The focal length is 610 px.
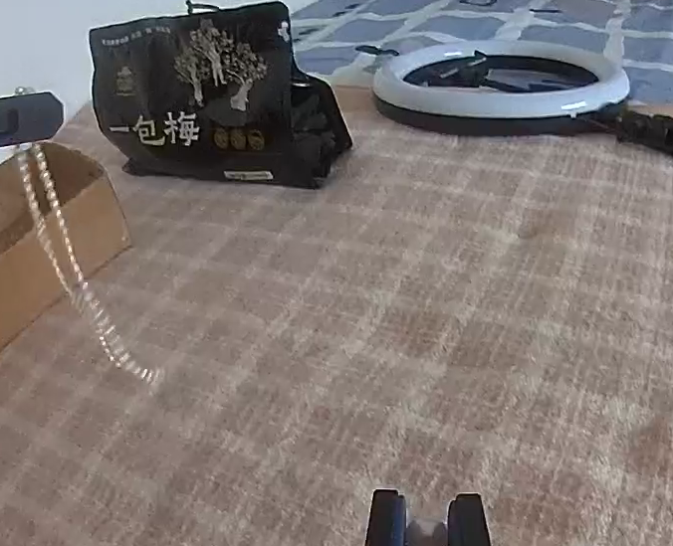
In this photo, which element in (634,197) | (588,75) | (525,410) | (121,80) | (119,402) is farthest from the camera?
(588,75)

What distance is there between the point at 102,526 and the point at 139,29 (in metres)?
0.397

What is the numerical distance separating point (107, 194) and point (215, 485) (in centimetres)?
24.6

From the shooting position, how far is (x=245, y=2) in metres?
0.988

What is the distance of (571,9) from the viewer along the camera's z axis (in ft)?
2.838

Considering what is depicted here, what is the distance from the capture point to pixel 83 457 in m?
0.297

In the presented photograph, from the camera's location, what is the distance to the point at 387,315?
0.340 metres

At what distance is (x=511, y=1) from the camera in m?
0.927

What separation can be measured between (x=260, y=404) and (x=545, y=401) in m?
0.141

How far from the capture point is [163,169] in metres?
0.540

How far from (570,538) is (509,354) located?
4.20 inches

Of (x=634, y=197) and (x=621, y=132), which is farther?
(x=621, y=132)

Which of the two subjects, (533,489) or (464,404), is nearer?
(533,489)

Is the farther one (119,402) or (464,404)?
(119,402)

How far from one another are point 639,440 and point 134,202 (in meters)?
0.439

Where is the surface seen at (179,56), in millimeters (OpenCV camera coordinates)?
(-131, -179, 473)

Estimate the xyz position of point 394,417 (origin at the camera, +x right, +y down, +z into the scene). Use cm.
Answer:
(2.7, 6.8, 28.1)

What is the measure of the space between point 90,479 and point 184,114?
12.60 inches

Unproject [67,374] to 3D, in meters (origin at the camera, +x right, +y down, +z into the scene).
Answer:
(-0.170, 0.058, 0.354)

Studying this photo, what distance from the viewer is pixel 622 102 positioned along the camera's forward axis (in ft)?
1.637

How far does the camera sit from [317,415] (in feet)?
0.959

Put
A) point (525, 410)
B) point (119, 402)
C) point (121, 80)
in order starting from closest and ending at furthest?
point (525, 410), point (119, 402), point (121, 80)

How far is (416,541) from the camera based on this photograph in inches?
4.55
